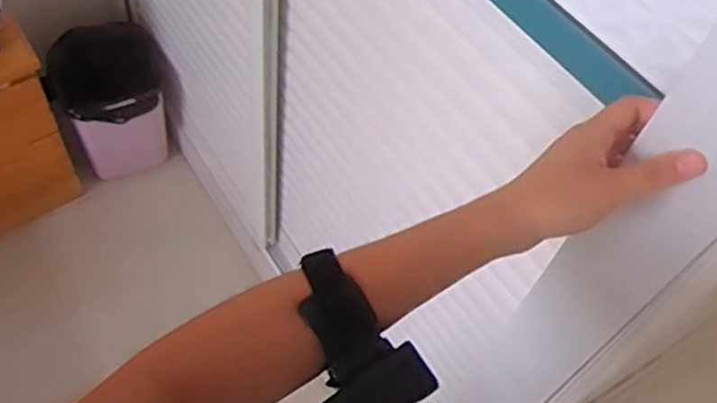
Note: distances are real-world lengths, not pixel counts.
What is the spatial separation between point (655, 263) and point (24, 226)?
4.981 feet

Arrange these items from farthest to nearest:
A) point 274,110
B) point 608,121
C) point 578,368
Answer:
point 274,110, point 578,368, point 608,121

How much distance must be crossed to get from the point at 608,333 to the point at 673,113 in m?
0.210

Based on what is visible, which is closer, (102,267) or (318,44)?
(318,44)

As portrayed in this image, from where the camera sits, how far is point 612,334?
556 mm

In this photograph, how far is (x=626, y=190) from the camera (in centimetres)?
41.6

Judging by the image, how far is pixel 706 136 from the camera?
15.92 inches

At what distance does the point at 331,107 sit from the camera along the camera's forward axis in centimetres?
117.0

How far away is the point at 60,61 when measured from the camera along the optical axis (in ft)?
5.109

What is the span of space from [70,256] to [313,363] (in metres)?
1.437

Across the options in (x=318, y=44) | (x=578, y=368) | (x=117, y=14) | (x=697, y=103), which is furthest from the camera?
(x=117, y=14)

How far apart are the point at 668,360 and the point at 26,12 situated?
141.7cm

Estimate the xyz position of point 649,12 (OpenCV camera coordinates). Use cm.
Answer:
(19.8, -13.0, 49.1)

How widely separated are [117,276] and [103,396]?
1436 mm

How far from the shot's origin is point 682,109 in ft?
1.341

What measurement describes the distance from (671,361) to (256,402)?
0.647 metres

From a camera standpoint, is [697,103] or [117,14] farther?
[117,14]

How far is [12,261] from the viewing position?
1.617m

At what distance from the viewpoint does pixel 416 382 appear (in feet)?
1.364

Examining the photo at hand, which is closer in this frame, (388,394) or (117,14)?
(388,394)

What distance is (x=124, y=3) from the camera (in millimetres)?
1617

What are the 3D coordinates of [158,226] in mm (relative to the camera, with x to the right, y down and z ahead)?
(-509, 64, 1730)

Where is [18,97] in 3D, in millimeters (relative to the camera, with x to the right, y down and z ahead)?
(-667, -204, 1296)
